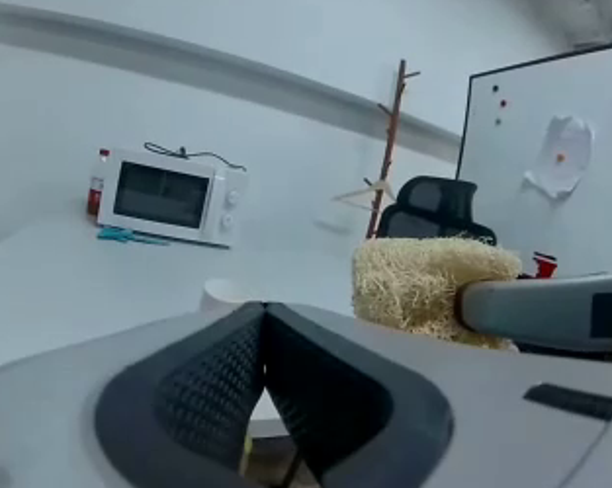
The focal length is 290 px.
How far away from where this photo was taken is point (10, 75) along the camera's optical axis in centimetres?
74.5

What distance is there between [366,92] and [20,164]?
1680 millimetres

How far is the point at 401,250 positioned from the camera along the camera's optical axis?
6.19 inches

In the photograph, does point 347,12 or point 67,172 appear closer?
point 67,172

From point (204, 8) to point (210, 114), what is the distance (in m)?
0.470

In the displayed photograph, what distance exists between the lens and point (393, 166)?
167.6 cm

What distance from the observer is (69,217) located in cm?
73.8

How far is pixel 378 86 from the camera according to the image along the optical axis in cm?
133.8

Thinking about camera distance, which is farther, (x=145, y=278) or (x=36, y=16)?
(x=36, y=16)

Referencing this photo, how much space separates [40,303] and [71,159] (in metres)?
0.966

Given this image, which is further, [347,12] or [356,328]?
[347,12]

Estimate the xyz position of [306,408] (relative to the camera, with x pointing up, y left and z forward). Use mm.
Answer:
(-57, -1, 101)

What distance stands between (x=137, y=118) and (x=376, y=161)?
4.150ft

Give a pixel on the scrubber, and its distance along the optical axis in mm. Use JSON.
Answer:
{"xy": [427, 285], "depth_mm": 147}

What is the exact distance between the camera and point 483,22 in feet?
5.108

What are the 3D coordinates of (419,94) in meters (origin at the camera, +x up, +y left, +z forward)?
(0.789, -0.656, 1.461)

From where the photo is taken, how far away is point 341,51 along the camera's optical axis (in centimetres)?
120.1

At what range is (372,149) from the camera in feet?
5.190
